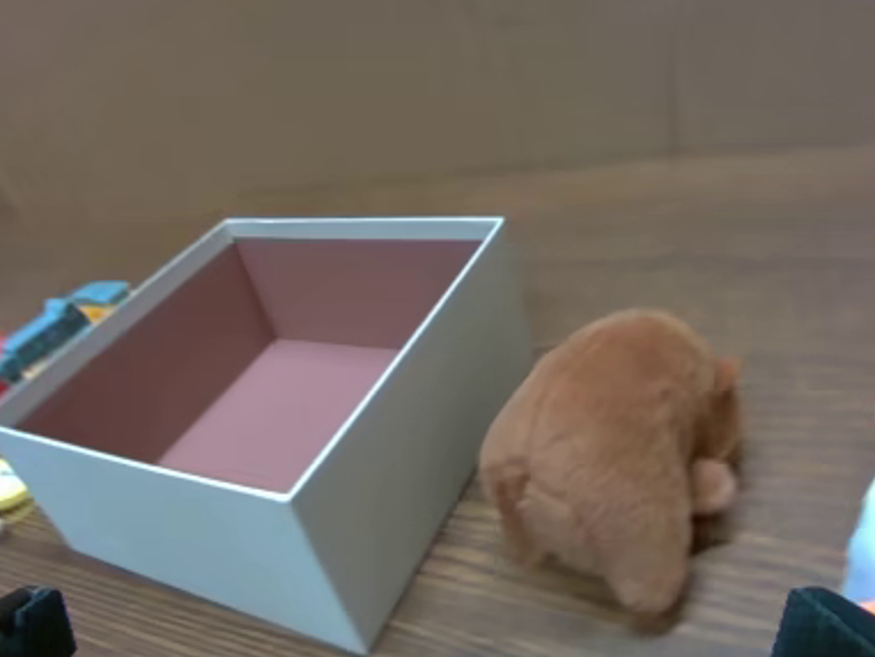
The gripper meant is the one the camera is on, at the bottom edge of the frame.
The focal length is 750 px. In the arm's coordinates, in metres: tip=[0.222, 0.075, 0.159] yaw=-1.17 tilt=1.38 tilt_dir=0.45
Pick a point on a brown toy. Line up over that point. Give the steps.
Brown toy: at (612, 442)
Where the gripper would land: below the image
Offset right in the image ≈ 0.044 m
Offset up in the image ≈ 0.135 m
Image right, in the arm's axes = (cos(yaw), sin(yaw)) = (cos(-1.17), sin(-1.17)) = (0.390, -0.921)
Image up, in the arm's axes = (-sin(yaw), cos(yaw)) = (0.921, 0.390)
Move = offset right * image right + offset up * image up = 0.044 * (0.390, -0.921) + 0.135 * (0.921, 0.390) = (0.141, 0.012) m
Target = tip + move = (0.222, 0.075) + (0.141, 0.012) = (0.363, 0.087) m
Distance to move = sqrt(0.141^2 + 0.012^2) = 0.142 m
Already lined up (within 0.02 m)? 0.142 >= 0.02, so no
